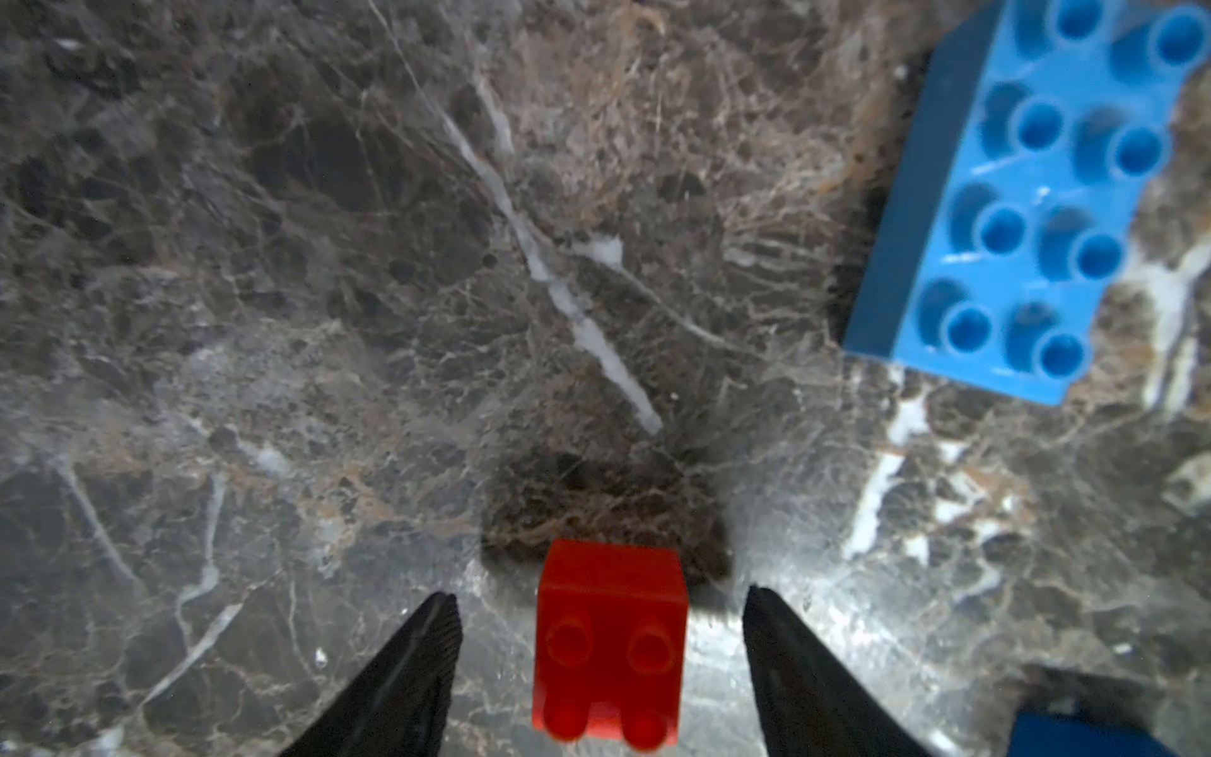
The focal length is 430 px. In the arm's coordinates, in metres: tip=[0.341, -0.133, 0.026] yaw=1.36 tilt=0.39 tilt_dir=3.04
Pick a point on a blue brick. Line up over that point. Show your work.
Blue brick: at (1041, 143)
Where the gripper would land: (595, 607)
Gap right in the picture ≈ 0.075 m
Gap up in the picture ≈ 0.087 m
Picture right, in the arm's axes = (cos(yaw), sin(yaw)) = (cos(1.36), sin(1.36)) = (0.209, 0.978)
Picture up, in the arm's axes = (-sin(yaw), cos(yaw)) = (-0.978, 0.209)
Move = gap right × picture right + gap up × picture up = 0.075 × (0.209, 0.978) + 0.087 × (-0.978, 0.209) = (-0.069, 0.092) m
New position = tip + move = (0.341, -0.133) + (-0.069, 0.092) = (0.272, -0.041) m
Distance to move = √((-0.069)² + 0.092²) = 0.115 m
Lined up before the move (within 0.02 m)? 0.115 ≥ 0.02, so no
